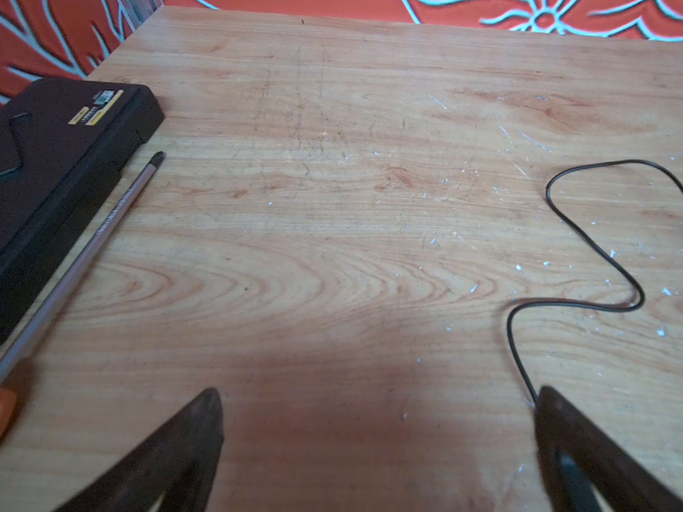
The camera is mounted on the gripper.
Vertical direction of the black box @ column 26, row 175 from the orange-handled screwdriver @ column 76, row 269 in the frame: up
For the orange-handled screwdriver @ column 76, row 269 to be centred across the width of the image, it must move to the right.
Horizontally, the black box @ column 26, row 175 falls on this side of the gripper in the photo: left
